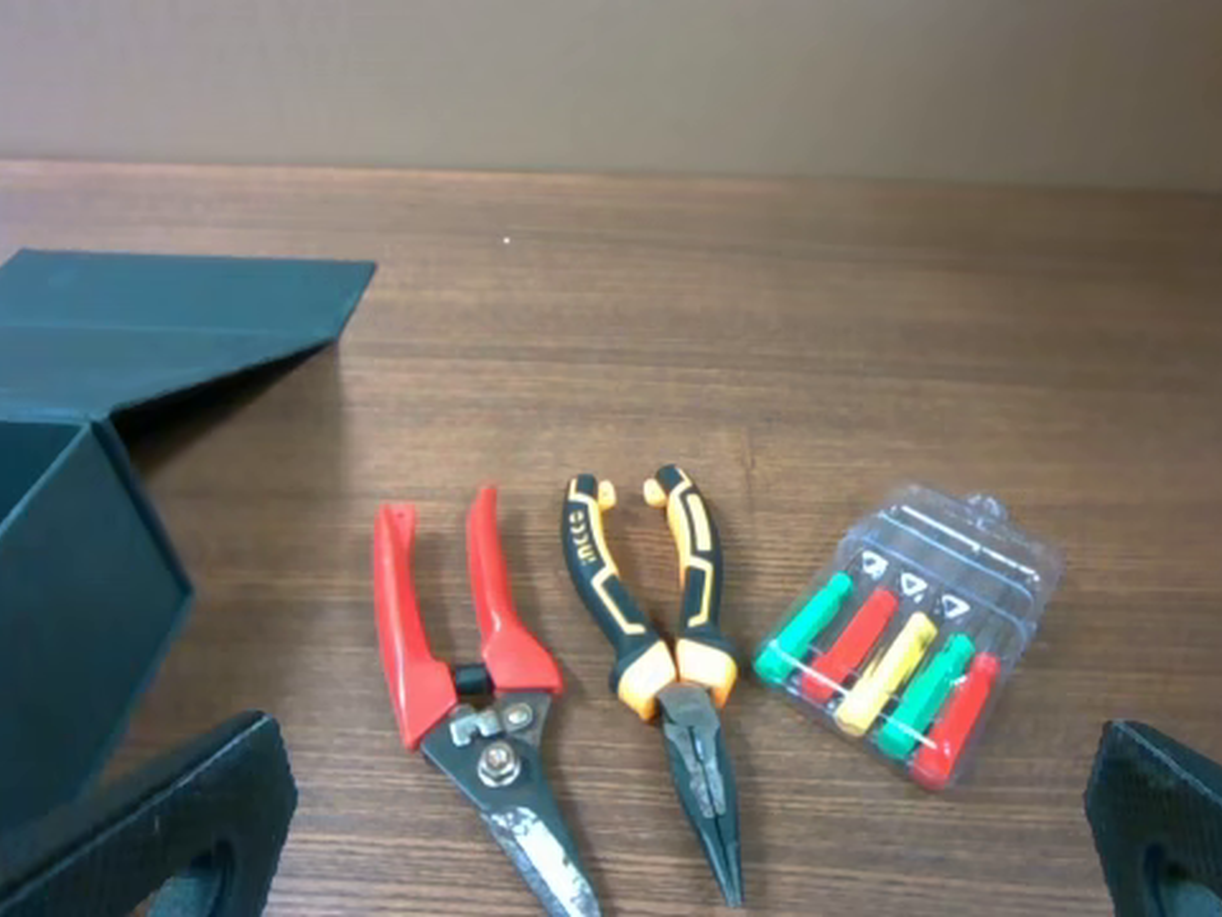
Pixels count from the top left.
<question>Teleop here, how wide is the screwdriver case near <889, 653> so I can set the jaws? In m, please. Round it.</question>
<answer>0.07 meters</answer>
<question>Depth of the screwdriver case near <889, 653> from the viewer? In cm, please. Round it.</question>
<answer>28 centimeters</answer>
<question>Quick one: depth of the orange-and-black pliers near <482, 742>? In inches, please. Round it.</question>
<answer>10 inches</answer>
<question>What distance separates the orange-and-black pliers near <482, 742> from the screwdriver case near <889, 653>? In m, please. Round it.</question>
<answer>0.13 meters</answer>
